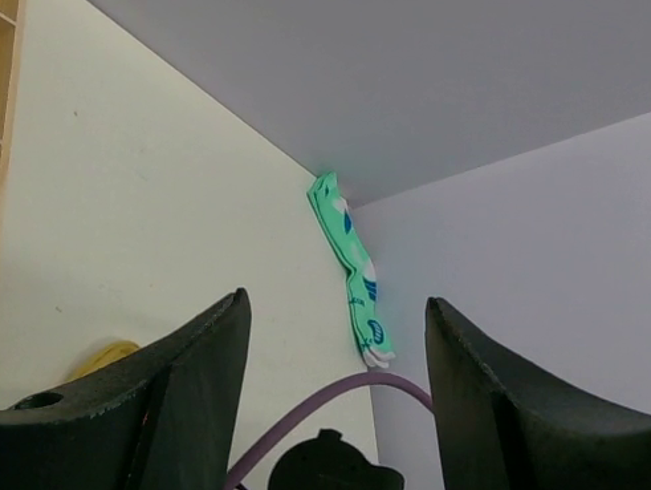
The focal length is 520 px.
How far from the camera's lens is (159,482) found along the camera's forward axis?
0.09 m

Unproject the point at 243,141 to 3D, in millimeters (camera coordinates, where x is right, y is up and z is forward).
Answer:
(-120, 152, 772)

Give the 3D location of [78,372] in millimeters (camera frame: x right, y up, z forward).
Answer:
(-203, -105, 438)

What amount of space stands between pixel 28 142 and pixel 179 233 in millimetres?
182

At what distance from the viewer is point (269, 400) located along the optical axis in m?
0.67

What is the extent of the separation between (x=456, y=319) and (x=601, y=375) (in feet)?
2.62

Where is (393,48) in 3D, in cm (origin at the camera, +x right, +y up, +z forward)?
(8.8, 25.4, 66.5)

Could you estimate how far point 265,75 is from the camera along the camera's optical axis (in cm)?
70.0

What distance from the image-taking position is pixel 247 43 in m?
0.64

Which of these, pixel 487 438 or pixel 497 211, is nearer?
pixel 487 438

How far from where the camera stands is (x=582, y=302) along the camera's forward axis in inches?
32.52

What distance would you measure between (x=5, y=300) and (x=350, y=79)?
497mm

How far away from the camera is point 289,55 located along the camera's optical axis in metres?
0.67

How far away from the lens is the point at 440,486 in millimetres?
859

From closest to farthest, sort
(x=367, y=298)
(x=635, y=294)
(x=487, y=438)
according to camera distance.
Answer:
(x=487, y=438) → (x=635, y=294) → (x=367, y=298)

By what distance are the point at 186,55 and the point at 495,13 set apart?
0.39m

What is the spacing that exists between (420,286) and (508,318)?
174mm

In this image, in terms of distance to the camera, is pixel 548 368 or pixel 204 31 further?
pixel 548 368

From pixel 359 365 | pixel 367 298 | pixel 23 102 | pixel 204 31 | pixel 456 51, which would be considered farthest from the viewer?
pixel 367 298

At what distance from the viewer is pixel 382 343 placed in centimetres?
94.7

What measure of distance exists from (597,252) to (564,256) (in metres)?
0.05

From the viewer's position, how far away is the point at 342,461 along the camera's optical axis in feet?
0.90

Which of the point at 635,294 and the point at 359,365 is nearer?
the point at 635,294
